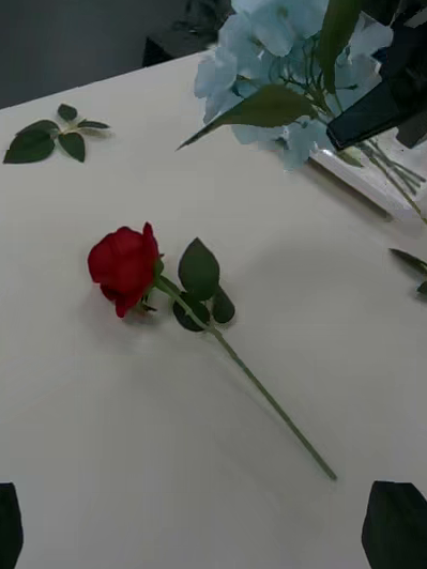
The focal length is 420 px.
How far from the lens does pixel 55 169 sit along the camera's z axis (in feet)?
1.74

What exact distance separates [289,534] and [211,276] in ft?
0.80

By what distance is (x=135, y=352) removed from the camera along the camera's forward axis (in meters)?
0.41

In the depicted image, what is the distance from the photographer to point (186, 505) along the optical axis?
334 mm

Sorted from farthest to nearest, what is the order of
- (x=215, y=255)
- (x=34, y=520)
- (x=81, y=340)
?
(x=215, y=255), (x=81, y=340), (x=34, y=520)

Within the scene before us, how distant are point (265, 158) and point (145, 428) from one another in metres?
0.49

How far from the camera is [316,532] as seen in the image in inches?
13.86

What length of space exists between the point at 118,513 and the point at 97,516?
0.050 feet

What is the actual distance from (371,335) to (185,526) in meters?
0.31

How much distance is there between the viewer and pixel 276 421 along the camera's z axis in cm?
40.4

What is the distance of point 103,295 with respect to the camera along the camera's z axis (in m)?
0.43

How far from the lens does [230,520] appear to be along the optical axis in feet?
1.11

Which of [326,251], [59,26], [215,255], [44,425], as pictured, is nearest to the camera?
[44,425]

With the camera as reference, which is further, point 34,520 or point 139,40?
point 139,40

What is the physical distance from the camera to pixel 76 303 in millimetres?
418

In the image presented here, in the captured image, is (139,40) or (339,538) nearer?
(339,538)

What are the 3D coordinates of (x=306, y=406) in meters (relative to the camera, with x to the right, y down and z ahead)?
(0.093, 0.123, 0.425)

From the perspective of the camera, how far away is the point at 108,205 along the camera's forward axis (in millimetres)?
517

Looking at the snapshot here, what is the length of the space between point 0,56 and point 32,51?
0.18 meters

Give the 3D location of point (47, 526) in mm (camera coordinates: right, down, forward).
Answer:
(-120, 176, 296)

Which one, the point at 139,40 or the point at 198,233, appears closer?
the point at 198,233

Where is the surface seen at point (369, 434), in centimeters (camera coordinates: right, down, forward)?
(15.7, 15.2, 42.7)

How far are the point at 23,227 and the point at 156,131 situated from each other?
288mm
